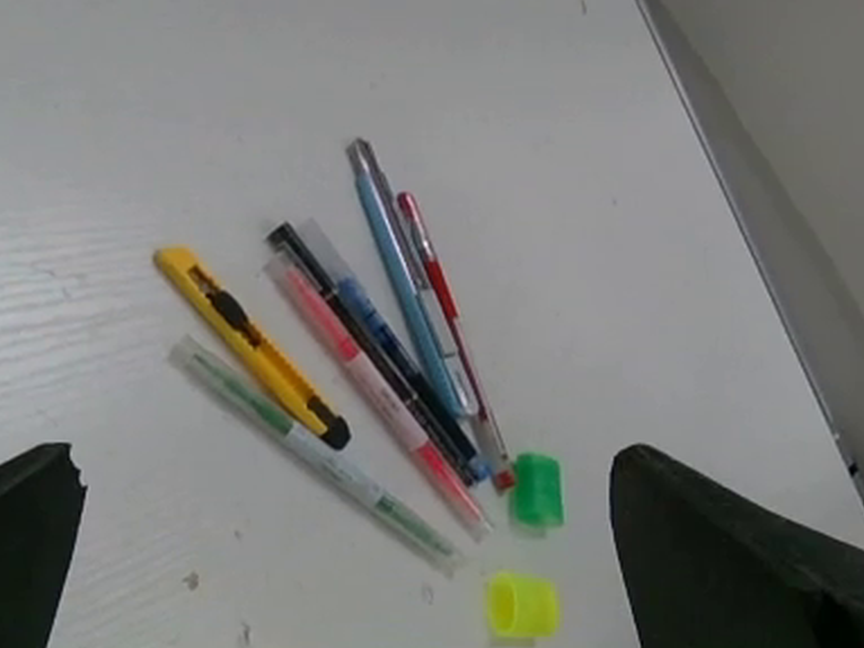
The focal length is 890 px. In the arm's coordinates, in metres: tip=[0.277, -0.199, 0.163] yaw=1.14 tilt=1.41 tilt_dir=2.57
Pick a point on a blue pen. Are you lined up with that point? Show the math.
Blue pen: at (422, 308)
Where the gripper would land if lowered vertically: (20, 610)
Offset right in the picture ≈ 0.154 m
Offset up in the picture ≈ 0.152 m
Picture right, in the arm's axes = (cos(yaw), sin(yaw)) = (cos(1.14), sin(1.14)) = (0.418, 0.909)
Picture up, in the arm's axes = (-sin(yaw), cos(yaw)) = (-0.909, 0.418)
Move = offset right × picture right + offset up × picture up = 0.154 × (0.418, 0.909) + 0.152 × (-0.909, 0.418) = (-0.074, 0.204) m
Target = tip + move = (0.277, -0.199) + (-0.074, 0.204) = (0.203, 0.005) m
Length of the move = √((-0.074)² + 0.204²) = 0.217 m
Lined up (within 0.02 m)? 0.217 ≥ 0.02, so no
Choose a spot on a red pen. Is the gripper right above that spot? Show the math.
Red pen: at (488, 432)
Where the gripper would land if lowered vertically: (20, 610)
Offset right in the picture ≈ 0.198 m
Offset up in the picture ≈ 0.104 m
Picture right, in the arm's axes = (cos(yaw), sin(yaw)) = (cos(1.14), sin(1.14)) = (0.418, 0.909)
Picture up, in the arm's axes = (-sin(yaw), cos(yaw)) = (-0.909, 0.418)
Move = offset right × picture right + offset up × picture up = 0.198 × (0.418, 0.909) + 0.104 × (-0.909, 0.418) = (-0.012, 0.223) m
Target = tip + move = (0.277, -0.199) + (-0.012, 0.223) = (0.265, 0.024) m
Length of the move = √((-0.012)² + 0.223²) = 0.223 m
Lined up (within 0.02 m)? 0.223 ≥ 0.02, so no
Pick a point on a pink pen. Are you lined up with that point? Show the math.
Pink pen: at (292, 283)
Where the gripper would land if lowered vertically: (20, 610)
Offset right in the picture ≈ 0.086 m
Offset up in the picture ≈ 0.142 m
Picture right, in the arm's axes = (cos(yaw), sin(yaw)) = (cos(1.14), sin(1.14)) = (0.418, 0.909)
Picture up, in the arm's axes = (-sin(yaw), cos(yaw)) = (-0.909, 0.418)
Move = offset right × picture right + offset up × picture up = 0.086 × (0.418, 0.909) + 0.142 × (-0.909, 0.418) = (-0.093, 0.138) m
Target = tip + move = (0.277, -0.199) + (-0.093, 0.138) = (0.184, -0.061) m
Length of the move = √((-0.093)² + 0.138²) = 0.166 m
Lined up (within 0.02 m)? 0.166 ≥ 0.02, so no
